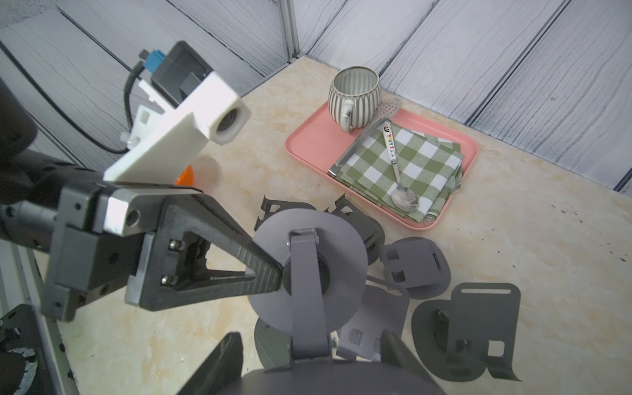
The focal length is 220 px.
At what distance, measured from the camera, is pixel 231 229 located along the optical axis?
0.475 feet

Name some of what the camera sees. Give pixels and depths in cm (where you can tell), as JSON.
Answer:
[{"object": "checked cloth", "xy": [404, 163], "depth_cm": 39.1}, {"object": "phone stand", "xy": [342, 246], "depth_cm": 14.7}, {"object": "ribbed cup", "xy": [355, 95]}, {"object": "pink tray", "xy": [308, 143], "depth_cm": 45.3}, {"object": "spoon", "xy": [404, 198], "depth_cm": 34.1}]

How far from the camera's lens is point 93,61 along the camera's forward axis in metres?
0.409

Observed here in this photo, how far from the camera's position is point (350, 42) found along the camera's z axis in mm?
555

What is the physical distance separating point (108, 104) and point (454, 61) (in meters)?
0.673

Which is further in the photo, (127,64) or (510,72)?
(127,64)

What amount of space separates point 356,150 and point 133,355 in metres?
0.431

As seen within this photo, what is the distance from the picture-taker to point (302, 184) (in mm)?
403

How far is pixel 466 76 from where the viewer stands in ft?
1.412

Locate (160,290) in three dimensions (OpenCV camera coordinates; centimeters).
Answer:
(-9.2, 5.1, 12.8)

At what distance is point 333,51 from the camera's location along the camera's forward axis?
0.600 m

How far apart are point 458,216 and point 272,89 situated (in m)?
0.483

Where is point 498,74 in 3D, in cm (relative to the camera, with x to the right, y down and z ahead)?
(31.6, -19.7, 40.3)

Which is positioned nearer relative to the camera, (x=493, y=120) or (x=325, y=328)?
(x=325, y=328)

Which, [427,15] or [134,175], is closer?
[134,175]

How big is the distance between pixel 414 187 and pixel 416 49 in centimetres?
28.5

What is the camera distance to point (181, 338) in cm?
28.6

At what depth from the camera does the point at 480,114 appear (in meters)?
0.442
